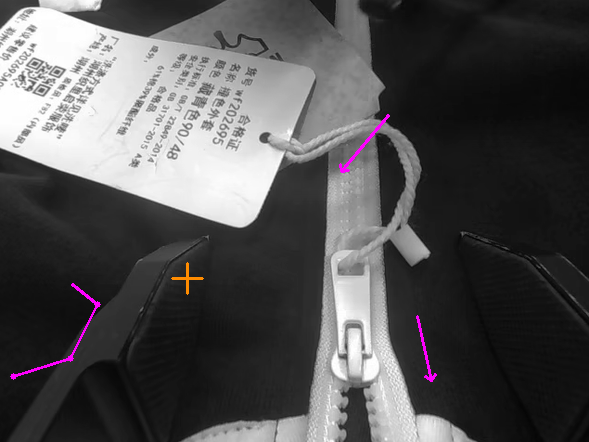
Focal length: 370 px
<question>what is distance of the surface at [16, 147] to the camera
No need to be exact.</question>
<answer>About 11 cm.</answer>
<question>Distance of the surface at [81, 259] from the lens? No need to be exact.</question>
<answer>About 9 cm.</answer>
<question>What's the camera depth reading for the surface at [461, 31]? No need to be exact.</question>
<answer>About 14 cm.</answer>
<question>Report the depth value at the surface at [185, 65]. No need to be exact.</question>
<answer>About 13 cm.</answer>
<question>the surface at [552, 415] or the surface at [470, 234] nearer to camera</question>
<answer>The surface at [552, 415].</answer>
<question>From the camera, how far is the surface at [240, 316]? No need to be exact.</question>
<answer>About 9 cm.</answer>
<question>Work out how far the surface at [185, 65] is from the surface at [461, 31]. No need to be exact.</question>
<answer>About 10 cm.</answer>
